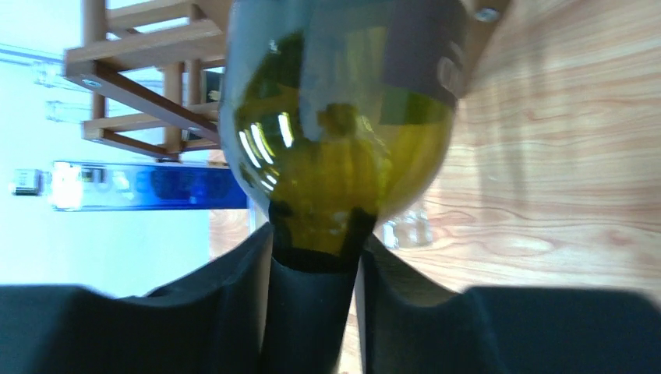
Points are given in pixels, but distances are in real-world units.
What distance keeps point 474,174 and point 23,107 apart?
35.79 inches

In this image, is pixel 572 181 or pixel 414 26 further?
pixel 572 181

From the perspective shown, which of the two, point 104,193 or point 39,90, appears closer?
point 104,193

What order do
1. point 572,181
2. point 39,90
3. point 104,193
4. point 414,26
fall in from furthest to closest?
point 39,90, point 104,193, point 572,181, point 414,26

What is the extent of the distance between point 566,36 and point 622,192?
0.302 ft

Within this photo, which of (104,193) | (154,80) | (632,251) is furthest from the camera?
(154,80)

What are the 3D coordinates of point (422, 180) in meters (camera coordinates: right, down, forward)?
(0.035, -0.002, 0.123)

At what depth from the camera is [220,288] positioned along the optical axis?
75 millimetres

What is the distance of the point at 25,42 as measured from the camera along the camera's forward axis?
2.203 feet

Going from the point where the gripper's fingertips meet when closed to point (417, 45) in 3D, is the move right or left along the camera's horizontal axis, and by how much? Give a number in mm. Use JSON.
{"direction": "right", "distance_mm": 35}

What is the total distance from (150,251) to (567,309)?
36.72 inches

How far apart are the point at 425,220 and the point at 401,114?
18.1 cm

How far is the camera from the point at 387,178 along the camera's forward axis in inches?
4.50

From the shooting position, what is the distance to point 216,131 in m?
0.313

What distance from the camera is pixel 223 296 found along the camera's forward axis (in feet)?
0.232

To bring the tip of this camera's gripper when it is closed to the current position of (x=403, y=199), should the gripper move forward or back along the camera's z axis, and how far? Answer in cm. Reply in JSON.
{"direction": "back", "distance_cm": 2.7}

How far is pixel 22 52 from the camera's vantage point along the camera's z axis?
700 mm

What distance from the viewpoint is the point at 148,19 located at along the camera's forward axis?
308 mm

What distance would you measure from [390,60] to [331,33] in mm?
20

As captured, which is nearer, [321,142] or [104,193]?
[321,142]

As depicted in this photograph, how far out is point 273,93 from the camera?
10.8cm

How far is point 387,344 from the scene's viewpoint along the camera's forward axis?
0.198ft

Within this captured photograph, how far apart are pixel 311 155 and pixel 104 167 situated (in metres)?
0.402

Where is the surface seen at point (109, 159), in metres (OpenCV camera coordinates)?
(-0.525, -0.062, 0.802)

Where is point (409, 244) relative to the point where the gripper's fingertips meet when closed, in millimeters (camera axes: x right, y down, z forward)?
(77, 31, 139)

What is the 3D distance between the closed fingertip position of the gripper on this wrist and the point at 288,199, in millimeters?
37

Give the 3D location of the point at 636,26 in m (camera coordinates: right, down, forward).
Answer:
(0.152, -0.078, 0.164)
